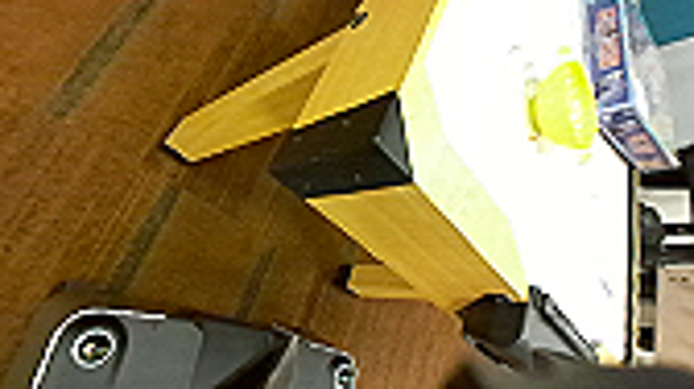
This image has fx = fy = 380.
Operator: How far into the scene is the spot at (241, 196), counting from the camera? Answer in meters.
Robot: I'd estimate 1.063 m.
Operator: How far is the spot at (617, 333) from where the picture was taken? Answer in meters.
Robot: I'd estimate 0.703 m.
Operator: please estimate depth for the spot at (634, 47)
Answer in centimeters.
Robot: That's 74.0 cm.
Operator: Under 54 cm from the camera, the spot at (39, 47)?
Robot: no
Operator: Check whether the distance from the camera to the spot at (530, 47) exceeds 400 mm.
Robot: yes
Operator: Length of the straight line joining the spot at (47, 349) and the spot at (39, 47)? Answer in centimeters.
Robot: That's roughly 62.9 cm.
